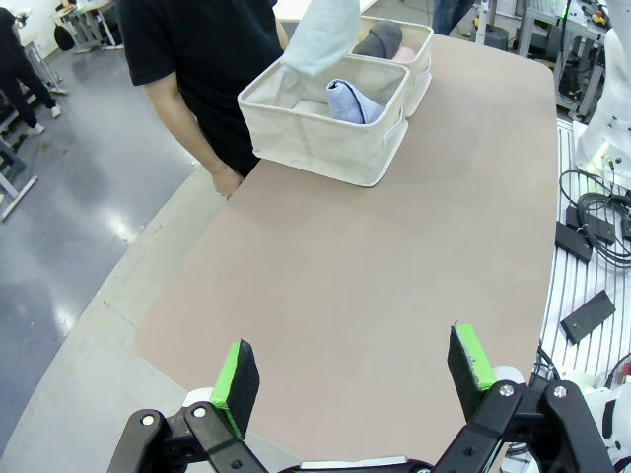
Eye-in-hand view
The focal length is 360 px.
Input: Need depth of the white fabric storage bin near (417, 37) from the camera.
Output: 762 millimetres
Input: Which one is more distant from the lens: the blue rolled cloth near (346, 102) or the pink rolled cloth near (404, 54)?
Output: The pink rolled cloth
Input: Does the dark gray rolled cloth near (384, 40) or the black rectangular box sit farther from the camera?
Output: The dark gray rolled cloth
